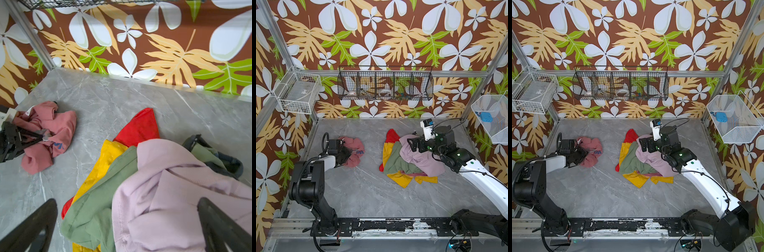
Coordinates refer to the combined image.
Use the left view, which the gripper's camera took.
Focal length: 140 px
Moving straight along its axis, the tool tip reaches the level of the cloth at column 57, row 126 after 0.338 meters.
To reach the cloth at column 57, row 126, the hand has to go left.
